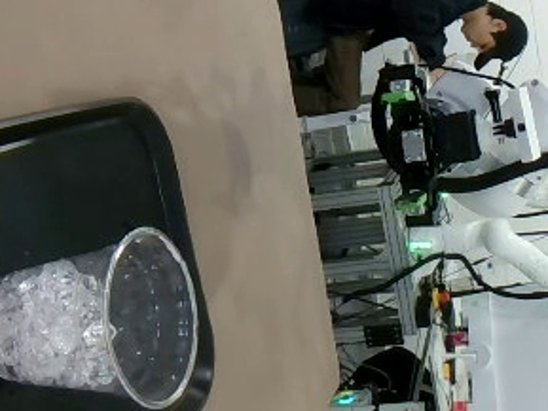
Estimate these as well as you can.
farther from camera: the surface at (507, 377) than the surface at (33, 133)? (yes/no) yes
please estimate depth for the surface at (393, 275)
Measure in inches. 96.5
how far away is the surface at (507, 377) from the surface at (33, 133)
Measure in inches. 96.4
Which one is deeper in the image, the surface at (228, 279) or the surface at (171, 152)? surface at (228, 279)
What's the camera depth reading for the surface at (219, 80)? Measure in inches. 28.4
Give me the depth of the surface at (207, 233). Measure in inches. 26.0
